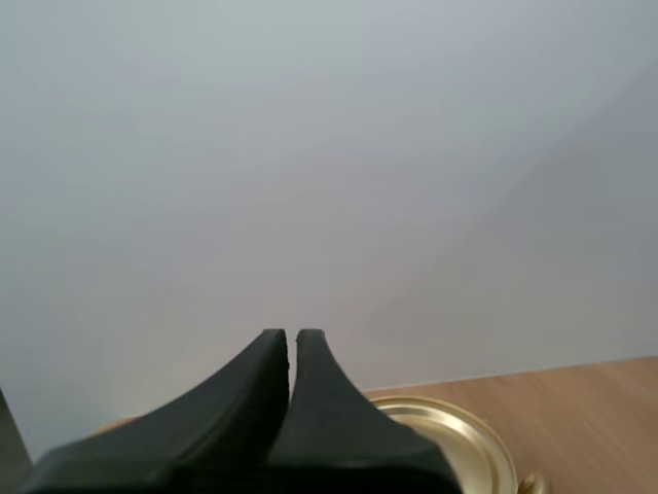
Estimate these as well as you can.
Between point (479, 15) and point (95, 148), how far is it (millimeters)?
452 millimeters
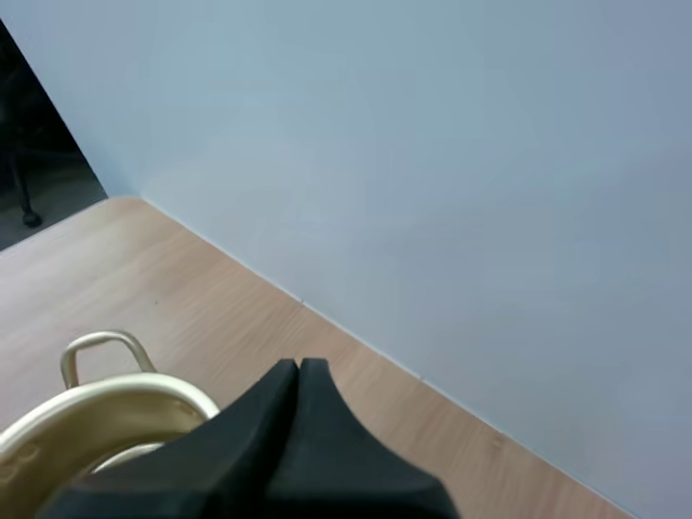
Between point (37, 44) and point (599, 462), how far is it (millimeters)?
686 millimeters
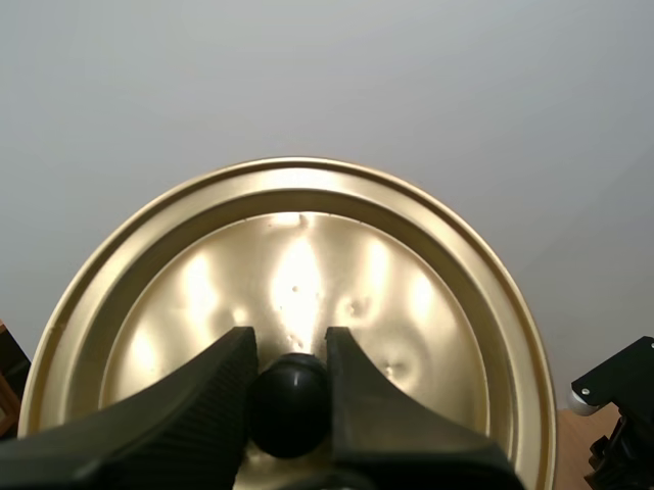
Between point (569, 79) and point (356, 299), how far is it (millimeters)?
413 millimeters
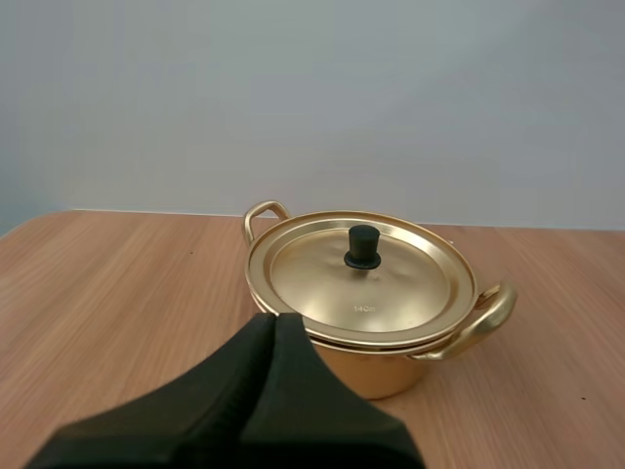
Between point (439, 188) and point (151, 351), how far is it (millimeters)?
372 millimeters
